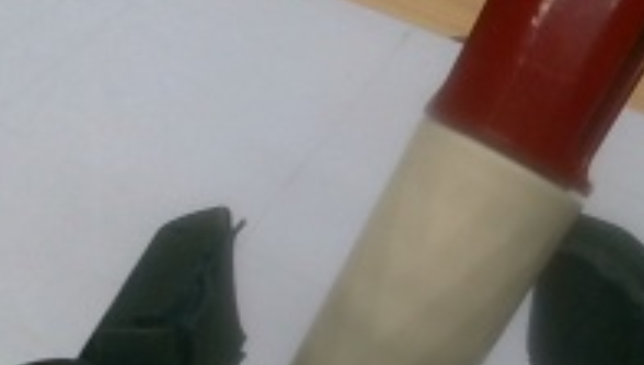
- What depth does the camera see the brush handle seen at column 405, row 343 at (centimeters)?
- 8.6 cm
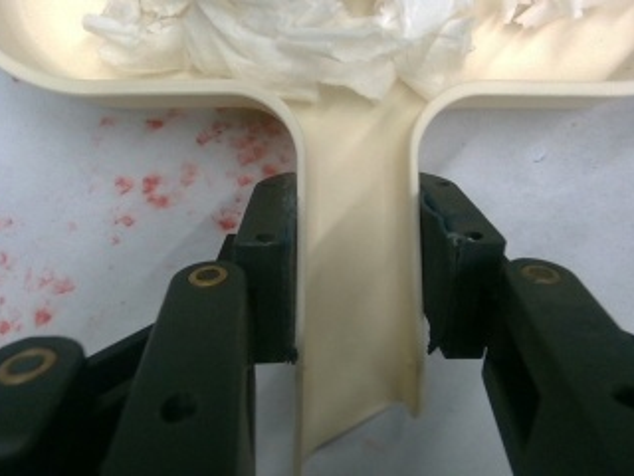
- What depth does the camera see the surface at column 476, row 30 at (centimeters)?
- 9.4 cm
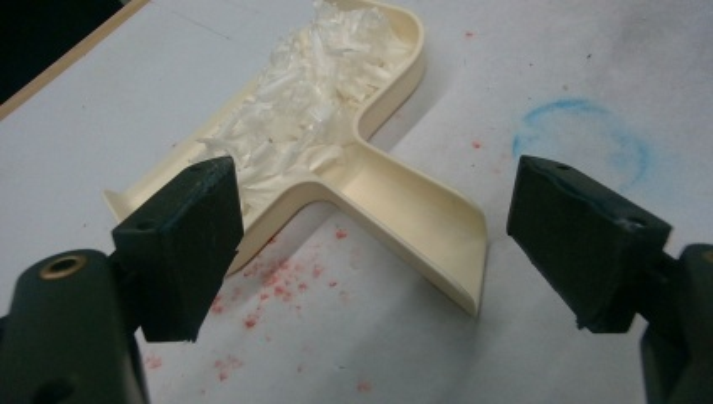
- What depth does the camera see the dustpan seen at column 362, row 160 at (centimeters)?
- 16.5 cm
